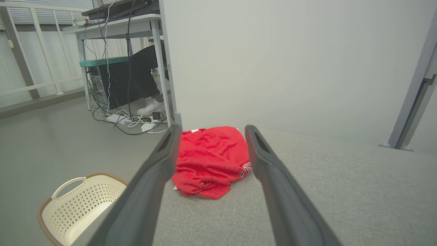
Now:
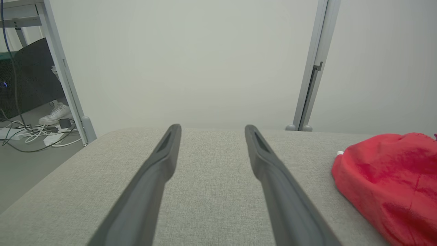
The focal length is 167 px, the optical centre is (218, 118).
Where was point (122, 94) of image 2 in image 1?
[209, 96]
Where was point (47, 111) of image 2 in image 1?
[143, 105]
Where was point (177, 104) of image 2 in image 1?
[257, 108]
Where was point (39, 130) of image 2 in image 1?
[138, 119]
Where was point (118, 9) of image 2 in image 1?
[218, 24]
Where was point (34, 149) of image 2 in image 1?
[134, 132]
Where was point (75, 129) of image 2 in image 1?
[165, 121]
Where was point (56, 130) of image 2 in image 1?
[149, 120]
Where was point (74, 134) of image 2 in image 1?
[163, 125]
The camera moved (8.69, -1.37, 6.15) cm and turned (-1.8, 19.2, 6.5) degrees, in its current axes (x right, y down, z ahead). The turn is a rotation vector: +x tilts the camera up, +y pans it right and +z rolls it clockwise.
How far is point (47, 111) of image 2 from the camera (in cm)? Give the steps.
In image 1: (143, 105)
Lens distortion: too large to triangulate
Depth ≈ 126.9 cm
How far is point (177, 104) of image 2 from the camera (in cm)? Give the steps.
In image 1: (257, 108)
Lens distortion: small
Corrected for the turn = (257, 108) rotated by (1.8, -19.2, -6.5) degrees = (199, 102)
Disparity in x = 199 - 177 = 22 px
Pixels from centre = 199 - 218 = -19 px
Depth = (focal length · move right - pixels from centre · move ahead) / disparity = (167 · 8.69 - (-19) · 6.15) / 22 = (1451.23 - (-116.85)) / 22 = 1568.08 / 22 = 71.3 cm
